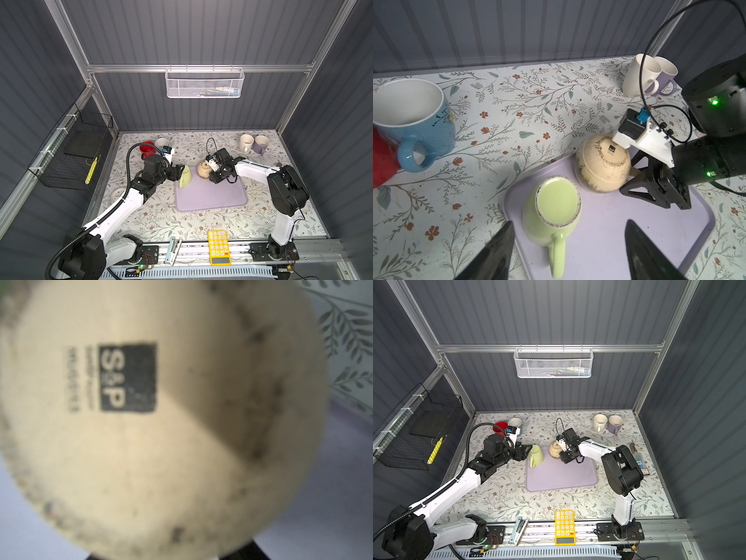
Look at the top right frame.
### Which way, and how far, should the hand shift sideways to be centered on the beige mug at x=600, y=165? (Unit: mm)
52 millimetres right

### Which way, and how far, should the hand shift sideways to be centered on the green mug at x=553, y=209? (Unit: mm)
17 millimetres left

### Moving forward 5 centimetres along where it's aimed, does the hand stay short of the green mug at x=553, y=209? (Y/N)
Y

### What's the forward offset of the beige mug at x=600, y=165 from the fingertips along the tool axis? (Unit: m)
0.146 metres

